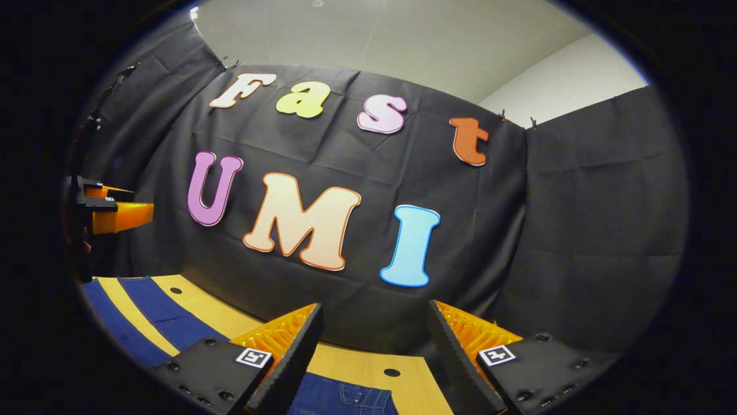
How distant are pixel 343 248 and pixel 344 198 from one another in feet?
0.599

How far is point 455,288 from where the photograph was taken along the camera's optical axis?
25.17 inches

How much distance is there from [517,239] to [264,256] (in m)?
0.957

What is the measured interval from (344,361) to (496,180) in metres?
0.946

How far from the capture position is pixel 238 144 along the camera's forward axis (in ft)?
2.333

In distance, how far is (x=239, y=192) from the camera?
65.3 centimetres

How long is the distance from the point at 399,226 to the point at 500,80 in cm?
234.4

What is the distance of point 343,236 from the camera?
0.651 meters

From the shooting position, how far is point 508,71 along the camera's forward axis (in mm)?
1387

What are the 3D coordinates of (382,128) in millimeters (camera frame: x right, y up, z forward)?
(52, 354, 774)

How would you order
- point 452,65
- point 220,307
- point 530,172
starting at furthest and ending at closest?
point 452,65
point 530,172
point 220,307

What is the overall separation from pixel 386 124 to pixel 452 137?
0.282m

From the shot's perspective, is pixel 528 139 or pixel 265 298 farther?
pixel 528 139

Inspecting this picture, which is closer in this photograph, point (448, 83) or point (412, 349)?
point (412, 349)

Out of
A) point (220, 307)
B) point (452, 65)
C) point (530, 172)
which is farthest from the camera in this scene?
point (452, 65)

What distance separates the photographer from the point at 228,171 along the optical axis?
0.655 meters

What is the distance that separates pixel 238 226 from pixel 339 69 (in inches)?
39.27

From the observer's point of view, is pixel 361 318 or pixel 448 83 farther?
pixel 448 83

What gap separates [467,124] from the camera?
0.820 m

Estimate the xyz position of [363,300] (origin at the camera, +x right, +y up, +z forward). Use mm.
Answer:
(-19, -332, 606)

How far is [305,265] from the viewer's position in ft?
2.023

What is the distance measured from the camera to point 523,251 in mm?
648

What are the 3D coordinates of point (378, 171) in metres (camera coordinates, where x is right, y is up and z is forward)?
(0.036, 0.142, 0.723)
